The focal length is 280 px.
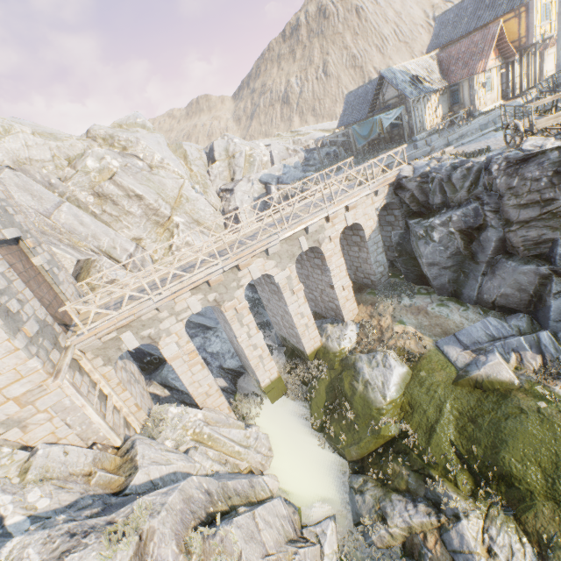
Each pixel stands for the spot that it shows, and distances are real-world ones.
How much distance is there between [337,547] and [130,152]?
33.1 m

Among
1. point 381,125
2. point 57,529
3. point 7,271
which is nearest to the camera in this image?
point 57,529

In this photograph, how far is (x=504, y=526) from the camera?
788 centimetres

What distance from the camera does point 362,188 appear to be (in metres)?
15.3

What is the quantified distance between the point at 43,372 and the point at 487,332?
54.6 feet

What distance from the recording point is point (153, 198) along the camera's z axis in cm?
2528

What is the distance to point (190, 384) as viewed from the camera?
12.7m

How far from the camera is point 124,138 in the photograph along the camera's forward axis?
1096 inches

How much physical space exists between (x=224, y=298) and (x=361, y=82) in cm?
8675

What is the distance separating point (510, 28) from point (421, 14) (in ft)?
254

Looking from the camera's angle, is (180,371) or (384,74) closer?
(180,371)

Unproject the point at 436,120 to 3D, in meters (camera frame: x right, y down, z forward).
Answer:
(14.70, -15.03, 26.36)

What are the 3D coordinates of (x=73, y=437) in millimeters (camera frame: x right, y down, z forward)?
(-6322, 4799, 8555)

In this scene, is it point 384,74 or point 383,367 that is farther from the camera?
point 384,74

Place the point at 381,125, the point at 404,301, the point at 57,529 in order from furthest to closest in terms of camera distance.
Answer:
the point at 381,125 → the point at 404,301 → the point at 57,529

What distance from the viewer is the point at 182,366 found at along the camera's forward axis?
12.4 metres

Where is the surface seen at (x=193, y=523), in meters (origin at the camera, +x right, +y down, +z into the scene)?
(-2.05, 5.71, 6.59)

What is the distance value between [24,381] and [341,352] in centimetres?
1283

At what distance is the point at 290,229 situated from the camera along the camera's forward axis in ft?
43.4

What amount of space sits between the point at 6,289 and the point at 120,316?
326cm

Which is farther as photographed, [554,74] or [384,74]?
[384,74]

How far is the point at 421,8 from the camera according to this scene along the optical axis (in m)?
79.6

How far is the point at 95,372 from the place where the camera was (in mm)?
10531
